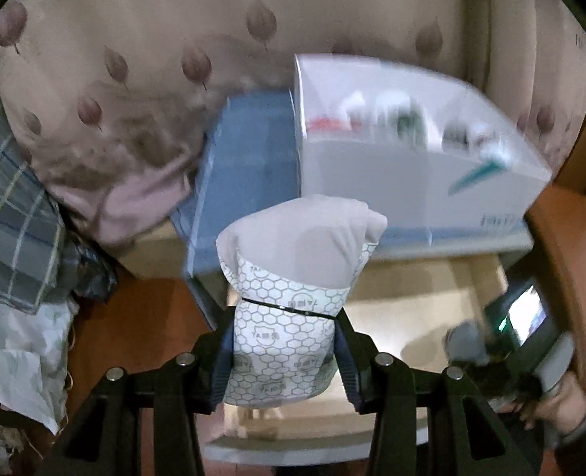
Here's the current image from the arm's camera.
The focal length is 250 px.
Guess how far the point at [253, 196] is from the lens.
The distance from the camera to the point at [253, 196] is 280mm.

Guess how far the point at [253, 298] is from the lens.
The distance from the camera to the point at [253, 298] is 99mm.

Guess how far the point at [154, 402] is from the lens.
The distance from the camera to the point at [154, 402] is 50mm.

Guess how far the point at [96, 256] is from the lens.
The distance from the camera to the point at [96, 256] is 600mm.

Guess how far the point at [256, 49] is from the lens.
The distance from the camera to the point at [256, 49] is 353mm.

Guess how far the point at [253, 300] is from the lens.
The distance from the camera to the point at [253, 300] is 100mm.

